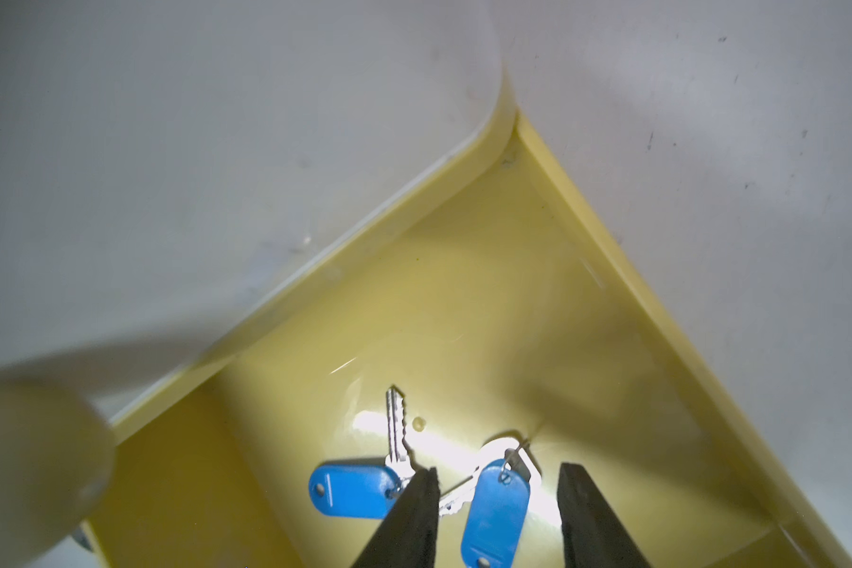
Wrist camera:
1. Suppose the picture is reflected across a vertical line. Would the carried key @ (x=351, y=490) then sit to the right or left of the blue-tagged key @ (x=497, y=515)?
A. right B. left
A.
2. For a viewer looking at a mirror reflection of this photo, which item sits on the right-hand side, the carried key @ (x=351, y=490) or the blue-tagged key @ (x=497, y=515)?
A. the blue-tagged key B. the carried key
B.
